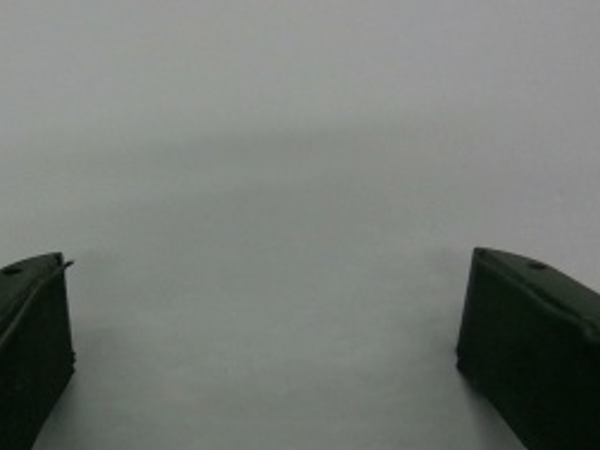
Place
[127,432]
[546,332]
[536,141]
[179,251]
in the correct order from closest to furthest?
[546,332] < [127,432] < [179,251] < [536,141]

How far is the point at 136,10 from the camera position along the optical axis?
0.523 ft

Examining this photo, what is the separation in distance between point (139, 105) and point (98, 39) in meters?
0.033

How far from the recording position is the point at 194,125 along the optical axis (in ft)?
0.445

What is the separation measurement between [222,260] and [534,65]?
10.4 cm

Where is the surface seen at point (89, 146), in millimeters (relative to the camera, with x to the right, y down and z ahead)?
(-55, -21, 130)

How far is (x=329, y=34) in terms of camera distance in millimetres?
157

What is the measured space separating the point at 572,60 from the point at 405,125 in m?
0.054

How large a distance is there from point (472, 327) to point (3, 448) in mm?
73

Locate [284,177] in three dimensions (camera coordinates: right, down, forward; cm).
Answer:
(-0.4, -1.2, 12.8)

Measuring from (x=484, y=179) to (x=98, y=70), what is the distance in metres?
0.108

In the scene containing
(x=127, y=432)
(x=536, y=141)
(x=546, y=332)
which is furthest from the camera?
(x=536, y=141)

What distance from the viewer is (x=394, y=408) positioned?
0.101 m

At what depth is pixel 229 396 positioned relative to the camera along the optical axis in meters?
0.099

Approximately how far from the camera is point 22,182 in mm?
123

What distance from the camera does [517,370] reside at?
0.079 m

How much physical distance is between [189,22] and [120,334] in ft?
0.338

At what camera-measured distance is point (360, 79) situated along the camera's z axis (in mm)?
148

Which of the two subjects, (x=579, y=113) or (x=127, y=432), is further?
(x=579, y=113)

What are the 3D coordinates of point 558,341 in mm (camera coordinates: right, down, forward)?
(33, 15, 72)

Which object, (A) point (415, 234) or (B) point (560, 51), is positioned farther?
(B) point (560, 51)

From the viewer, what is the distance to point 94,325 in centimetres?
9.5

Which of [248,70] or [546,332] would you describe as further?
[248,70]
